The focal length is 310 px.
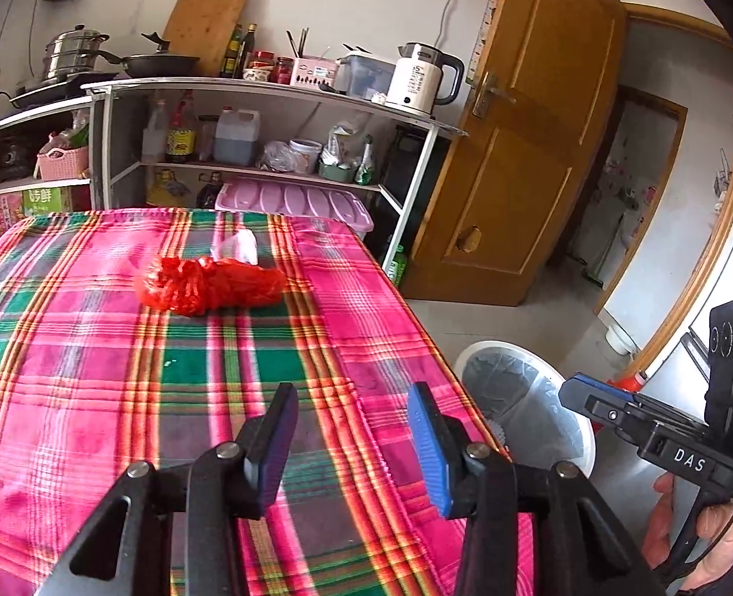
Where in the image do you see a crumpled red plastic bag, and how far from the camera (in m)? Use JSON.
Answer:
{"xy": [209, 286], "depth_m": 0.233}

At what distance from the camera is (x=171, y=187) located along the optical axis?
102.4cm

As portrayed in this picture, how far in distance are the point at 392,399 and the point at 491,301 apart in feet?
4.684

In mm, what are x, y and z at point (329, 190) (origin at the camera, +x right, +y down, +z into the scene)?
(-152, -450, 1245)

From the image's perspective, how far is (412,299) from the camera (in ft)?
4.469

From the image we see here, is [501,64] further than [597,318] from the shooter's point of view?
No

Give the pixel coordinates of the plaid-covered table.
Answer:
(77, 367)

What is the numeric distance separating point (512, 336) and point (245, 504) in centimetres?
152.2

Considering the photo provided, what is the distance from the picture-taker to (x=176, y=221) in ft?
1.213

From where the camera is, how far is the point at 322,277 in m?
0.353

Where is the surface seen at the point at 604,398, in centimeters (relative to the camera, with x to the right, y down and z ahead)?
(13.9, 5.6, 13.4)

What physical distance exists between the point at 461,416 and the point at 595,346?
201.1 cm

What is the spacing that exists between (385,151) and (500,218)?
1.894 feet

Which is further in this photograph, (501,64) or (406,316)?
(501,64)

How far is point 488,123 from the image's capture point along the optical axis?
935mm

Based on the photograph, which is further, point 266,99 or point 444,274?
point 444,274

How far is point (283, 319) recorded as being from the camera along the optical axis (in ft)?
0.919

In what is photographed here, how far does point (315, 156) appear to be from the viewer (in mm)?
1110

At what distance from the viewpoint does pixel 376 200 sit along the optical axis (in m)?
1.319
